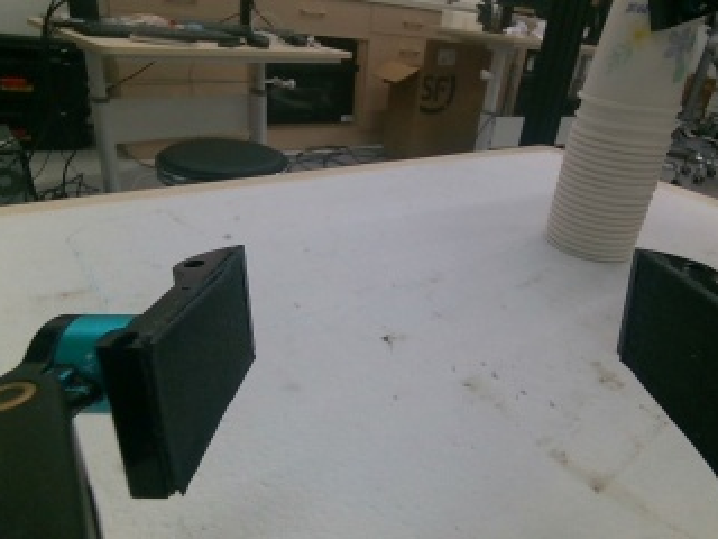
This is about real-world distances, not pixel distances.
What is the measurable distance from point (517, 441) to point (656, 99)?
0.254m

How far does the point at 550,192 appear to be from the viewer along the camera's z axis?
51.5cm

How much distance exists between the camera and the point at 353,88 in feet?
9.270

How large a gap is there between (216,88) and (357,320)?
2.079 m

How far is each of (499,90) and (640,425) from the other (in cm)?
240.2

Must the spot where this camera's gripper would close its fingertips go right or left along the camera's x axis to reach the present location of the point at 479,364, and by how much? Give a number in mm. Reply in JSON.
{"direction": "right", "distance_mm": 45}

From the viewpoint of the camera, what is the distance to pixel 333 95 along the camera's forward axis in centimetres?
277.2

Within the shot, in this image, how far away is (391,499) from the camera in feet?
0.581

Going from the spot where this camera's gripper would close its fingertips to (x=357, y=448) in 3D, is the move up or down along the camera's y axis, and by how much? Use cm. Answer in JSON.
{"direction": "down", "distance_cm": 6.5}

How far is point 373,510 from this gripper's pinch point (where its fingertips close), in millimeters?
100

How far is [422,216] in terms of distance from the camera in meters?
0.419

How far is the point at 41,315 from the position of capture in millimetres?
260

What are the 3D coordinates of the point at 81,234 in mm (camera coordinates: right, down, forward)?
(-187, -24, 342)

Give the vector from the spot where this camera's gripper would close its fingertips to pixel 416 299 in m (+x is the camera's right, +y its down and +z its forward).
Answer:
(0.018, 0.011, 0.188)

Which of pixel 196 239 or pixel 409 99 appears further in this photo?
pixel 409 99

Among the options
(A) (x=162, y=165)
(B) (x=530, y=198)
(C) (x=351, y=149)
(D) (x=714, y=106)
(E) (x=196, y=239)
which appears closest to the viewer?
(E) (x=196, y=239)

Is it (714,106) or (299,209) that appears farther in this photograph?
(714,106)

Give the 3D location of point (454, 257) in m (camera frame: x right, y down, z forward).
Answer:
(0.071, -0.009, 0.357)

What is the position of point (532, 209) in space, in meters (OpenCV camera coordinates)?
(0.168, -0.057, 0.458)

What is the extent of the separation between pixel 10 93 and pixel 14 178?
48.18 inches

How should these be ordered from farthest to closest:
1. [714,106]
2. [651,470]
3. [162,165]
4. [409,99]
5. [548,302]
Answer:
[714,106], [409,99], [162,165], [548,302], [651,470]

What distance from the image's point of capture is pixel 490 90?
2336 mm

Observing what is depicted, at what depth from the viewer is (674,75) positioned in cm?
30.7

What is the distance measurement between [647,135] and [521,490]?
0.865 ft

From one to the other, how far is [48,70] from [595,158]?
8.439 ft

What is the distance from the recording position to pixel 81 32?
4.346ft

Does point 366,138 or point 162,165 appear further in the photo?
point 366,138
